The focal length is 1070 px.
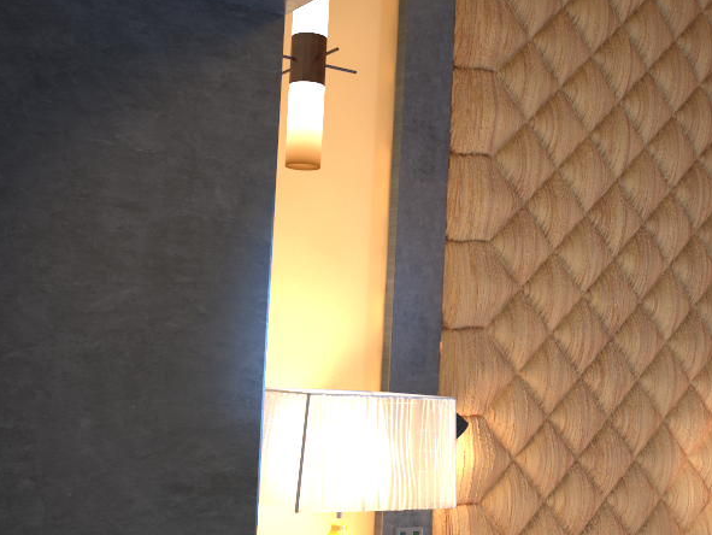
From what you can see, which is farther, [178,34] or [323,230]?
[323,230]

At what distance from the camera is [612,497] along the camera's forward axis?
3.88m

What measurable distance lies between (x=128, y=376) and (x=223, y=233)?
11.5 inches

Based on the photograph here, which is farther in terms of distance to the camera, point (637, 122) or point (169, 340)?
point (637, 122)

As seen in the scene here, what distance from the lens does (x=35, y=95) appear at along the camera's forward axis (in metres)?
1.65

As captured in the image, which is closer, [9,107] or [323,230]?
[9,107]

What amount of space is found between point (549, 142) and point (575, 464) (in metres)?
1.15

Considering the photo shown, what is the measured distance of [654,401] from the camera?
4.03 meters

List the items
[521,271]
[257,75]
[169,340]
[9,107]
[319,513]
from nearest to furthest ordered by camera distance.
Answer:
[9,107] → [169,340] → [257,75] → [319,513] → [521,271]

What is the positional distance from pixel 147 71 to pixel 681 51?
2.95 m

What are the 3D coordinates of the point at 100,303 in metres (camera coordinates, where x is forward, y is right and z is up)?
(1.69, -0.41, -0.06)

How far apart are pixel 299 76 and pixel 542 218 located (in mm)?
1459

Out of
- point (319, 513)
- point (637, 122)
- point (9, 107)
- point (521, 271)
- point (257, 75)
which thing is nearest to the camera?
point (9, 107)

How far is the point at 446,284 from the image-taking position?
11.6 ft

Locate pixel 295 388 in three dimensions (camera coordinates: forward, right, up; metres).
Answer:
(3.10, -0.18, -0.35)

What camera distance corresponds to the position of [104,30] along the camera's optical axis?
172 cm

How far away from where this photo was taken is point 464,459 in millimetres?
3492

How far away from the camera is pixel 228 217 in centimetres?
182

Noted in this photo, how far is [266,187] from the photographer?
1862 millimetres

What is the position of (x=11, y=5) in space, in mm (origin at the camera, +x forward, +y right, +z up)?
(1643, -527, 400)

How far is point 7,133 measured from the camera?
163 cm

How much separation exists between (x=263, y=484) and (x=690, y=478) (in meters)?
2.03

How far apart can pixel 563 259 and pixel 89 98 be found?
7.95 ft
